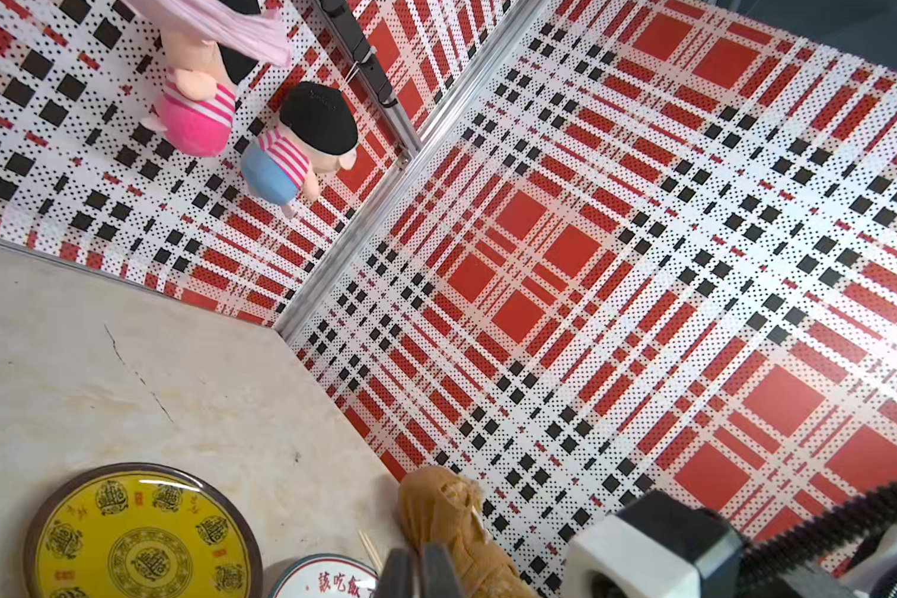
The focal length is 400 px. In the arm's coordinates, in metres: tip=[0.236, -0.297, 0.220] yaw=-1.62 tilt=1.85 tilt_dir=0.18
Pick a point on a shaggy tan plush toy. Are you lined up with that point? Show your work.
Shaggy tan plush toy: at (441, 500)
Spot straight below the gripper: below the image
Gap right in the image ~ 0.130 m
Gap up in the image ~ 0.366 m
Image right, in the arm's axes = (cos(yaw), sin(yaw)) = (cos(-1.62), sin(-1.62)) = (-0.049, -0.999)
Image up, in the arm's axes = (-sin(yaw), cos(yaw)) = (0.999, -0.049)
Move = gap right * image right + gap up * image up = 0.130 * (-0.049, -0.999) + 0.366 * (0.999, -0.049) = (0.359, -0.148) m
Goal = tip + move = (0.236, -0.297) + (0.359, -0.148) = (0.595, -0.445) m
Distance to move = sqrt(0.359**2 + (-0.148)**2) = 0.388 m
Lined up (within 0.02 m)? 0.388 >= 0.02, so no
